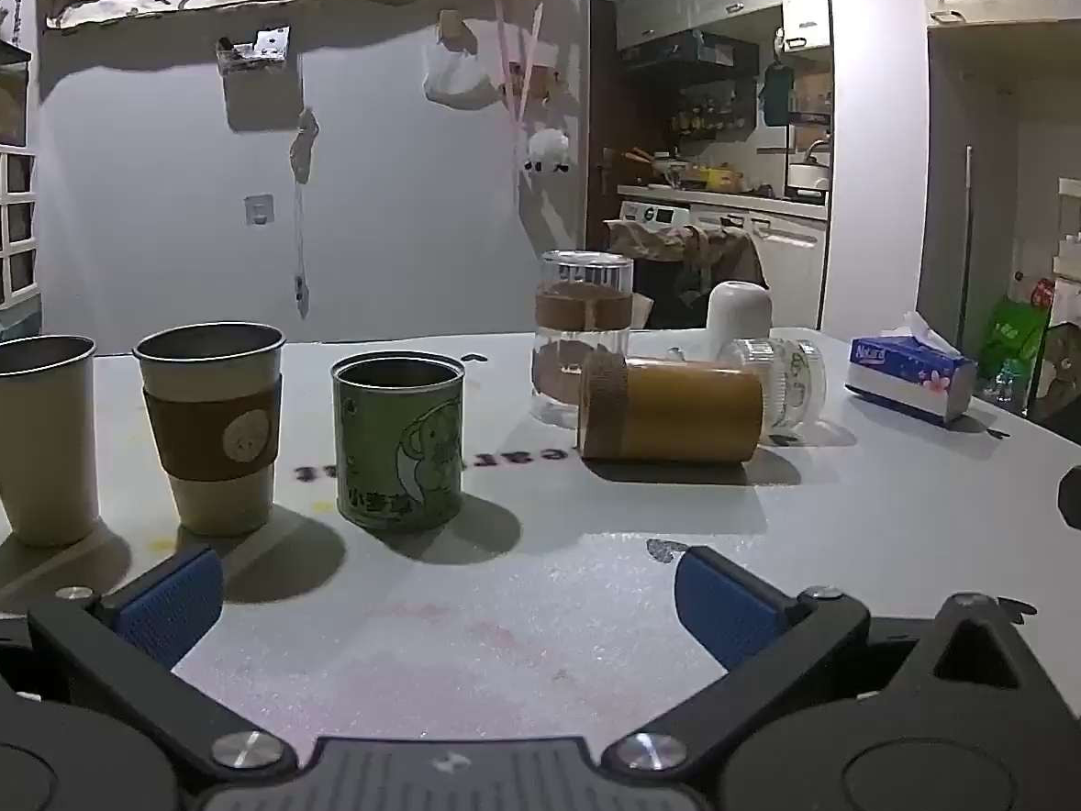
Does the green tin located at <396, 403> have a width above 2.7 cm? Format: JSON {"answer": true}
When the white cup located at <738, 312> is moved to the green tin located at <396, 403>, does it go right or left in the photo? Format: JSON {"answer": "left"}
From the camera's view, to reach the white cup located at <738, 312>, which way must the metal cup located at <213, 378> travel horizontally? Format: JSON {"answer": "right"}
